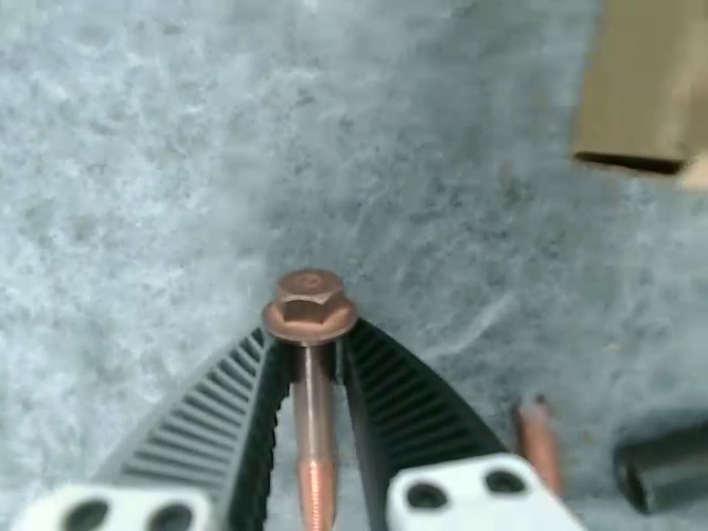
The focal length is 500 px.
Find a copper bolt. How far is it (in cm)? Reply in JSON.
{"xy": [534, 420], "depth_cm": 13.4}
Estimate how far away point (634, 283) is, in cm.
13.6
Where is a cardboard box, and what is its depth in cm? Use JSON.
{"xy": [643, 113], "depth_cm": 9.6}
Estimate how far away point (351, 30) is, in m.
0.124
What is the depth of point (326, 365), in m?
0.115
